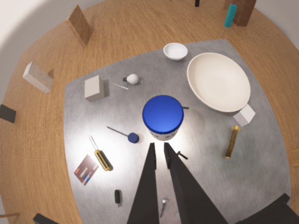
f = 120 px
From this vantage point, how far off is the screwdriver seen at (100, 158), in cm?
Roughly 28.7 cm.
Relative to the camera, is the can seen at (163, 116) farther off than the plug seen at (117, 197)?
no
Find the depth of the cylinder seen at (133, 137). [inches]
Somewhere near 11.5 in.
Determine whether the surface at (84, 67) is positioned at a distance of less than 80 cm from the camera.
no
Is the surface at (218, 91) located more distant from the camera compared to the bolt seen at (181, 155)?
yes
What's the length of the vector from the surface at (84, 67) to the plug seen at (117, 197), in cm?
Close to 176.0 cm.
